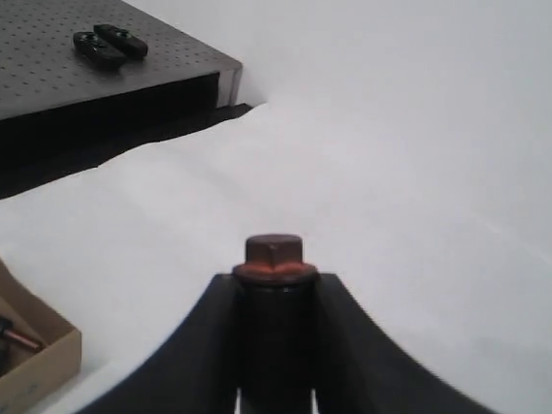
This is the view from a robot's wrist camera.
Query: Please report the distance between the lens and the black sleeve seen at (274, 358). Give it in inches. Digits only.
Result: 4.1
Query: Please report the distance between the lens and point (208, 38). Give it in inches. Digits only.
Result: 33.4
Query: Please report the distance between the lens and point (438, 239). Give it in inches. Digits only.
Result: 25.2
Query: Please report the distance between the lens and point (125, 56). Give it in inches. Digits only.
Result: 26.7
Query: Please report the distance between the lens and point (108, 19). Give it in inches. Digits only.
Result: 32.5
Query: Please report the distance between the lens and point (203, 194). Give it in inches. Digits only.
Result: 23.0
